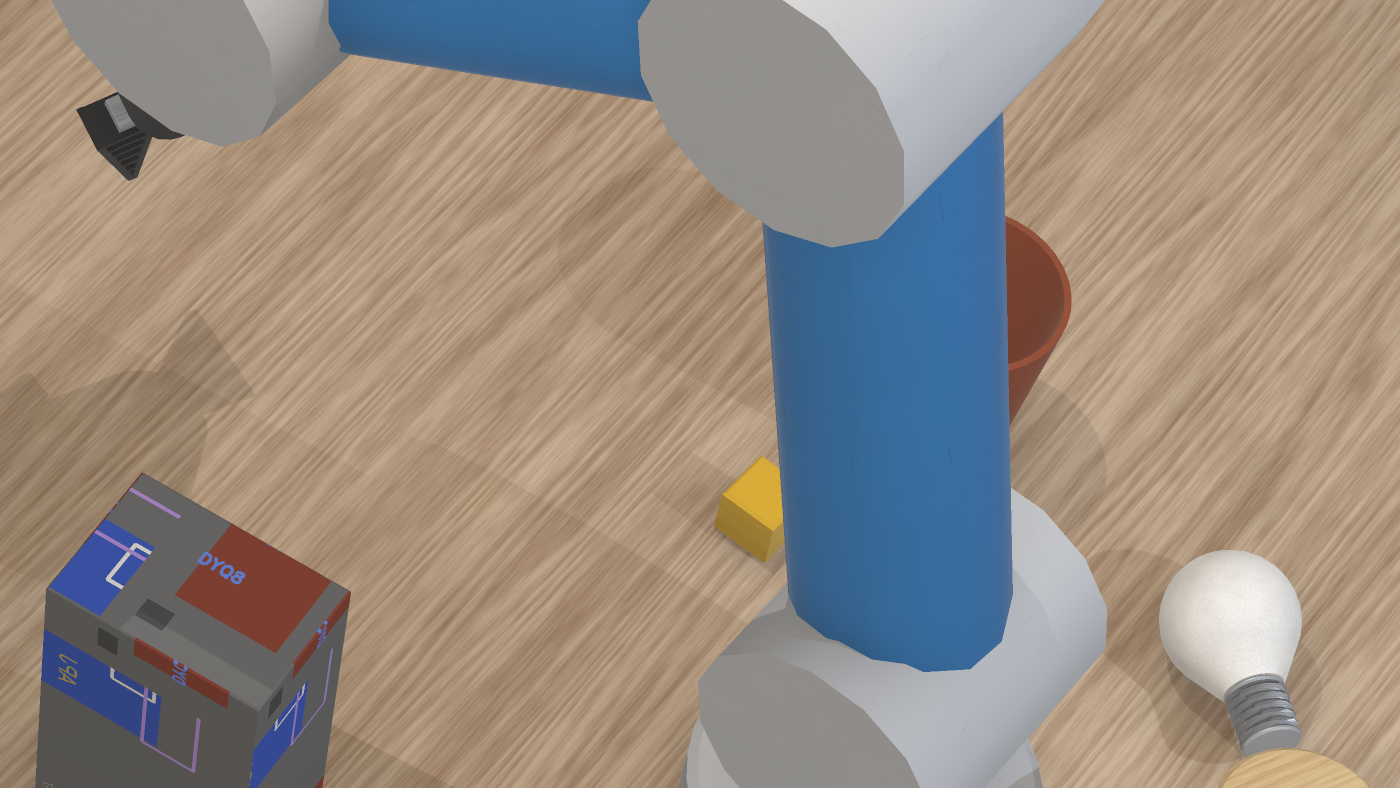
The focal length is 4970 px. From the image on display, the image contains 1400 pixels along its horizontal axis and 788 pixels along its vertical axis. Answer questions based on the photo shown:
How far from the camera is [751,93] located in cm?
162.2

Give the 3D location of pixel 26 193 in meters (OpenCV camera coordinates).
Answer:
(-0.286, -0.085, 2.115)

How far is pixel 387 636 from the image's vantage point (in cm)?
201.2

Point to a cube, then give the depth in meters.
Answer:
[754, 510], 2.039 meters

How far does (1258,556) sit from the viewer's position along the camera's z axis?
203.3 centimetres

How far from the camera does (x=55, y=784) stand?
6.259 feet

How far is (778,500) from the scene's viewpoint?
204.4 centimetres

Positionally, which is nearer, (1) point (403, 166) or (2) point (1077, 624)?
(2) point (1077, 624)

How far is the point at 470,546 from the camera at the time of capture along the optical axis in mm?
2042

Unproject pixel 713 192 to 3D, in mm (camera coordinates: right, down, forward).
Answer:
(6, -88, 2166)

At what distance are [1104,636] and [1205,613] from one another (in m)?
0.12

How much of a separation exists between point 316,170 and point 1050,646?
0.45m

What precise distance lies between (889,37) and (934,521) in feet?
0.82

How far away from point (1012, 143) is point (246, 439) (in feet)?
1.25

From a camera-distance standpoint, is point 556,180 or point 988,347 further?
point 556,180

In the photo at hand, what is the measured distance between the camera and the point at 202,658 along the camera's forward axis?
1.79m

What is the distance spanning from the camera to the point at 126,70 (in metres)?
1.74

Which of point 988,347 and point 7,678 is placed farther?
point 7,678
